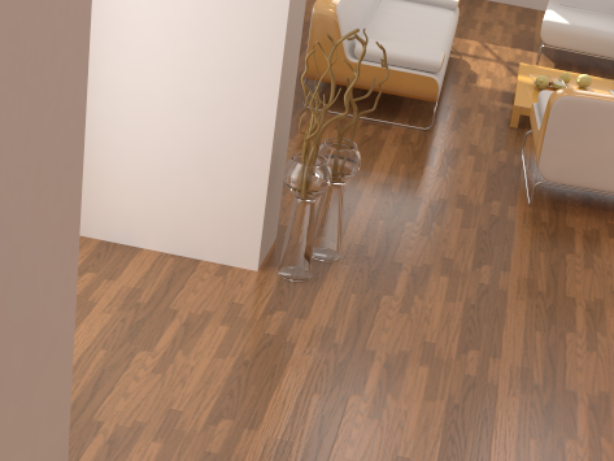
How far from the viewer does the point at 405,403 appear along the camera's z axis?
4.23 metres

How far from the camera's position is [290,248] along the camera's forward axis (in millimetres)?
4940

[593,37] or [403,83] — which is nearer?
[403,83]

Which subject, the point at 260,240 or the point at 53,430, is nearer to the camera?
the point at 53,430

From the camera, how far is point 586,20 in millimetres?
8543

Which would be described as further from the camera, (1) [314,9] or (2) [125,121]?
(1) [314,9]

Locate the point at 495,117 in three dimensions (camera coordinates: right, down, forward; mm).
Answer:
(1208, -725, 7303)

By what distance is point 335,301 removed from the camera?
16.0ft

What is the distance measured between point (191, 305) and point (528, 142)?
9.91 feet

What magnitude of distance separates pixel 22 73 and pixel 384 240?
11.2ft

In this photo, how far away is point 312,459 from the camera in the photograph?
3.88 metres

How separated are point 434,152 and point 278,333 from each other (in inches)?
92.2

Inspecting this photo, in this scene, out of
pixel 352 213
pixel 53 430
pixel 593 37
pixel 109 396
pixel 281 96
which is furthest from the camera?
pixel 593 37

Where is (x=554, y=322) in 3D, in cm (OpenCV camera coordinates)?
(107, 40, 492)

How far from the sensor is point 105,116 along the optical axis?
4884 mm

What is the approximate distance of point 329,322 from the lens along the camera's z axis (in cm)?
470

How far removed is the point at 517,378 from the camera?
4474mm

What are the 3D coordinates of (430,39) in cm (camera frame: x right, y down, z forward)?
(80, -125, 743)

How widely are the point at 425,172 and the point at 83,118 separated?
3933 mm

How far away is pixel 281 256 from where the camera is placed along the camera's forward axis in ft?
16.4

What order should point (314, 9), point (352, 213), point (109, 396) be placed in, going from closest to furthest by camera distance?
point (109, 396) → point (352, 213) → point (314, 9)

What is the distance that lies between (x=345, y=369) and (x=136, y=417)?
32.9 inches

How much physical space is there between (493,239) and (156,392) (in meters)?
2.13
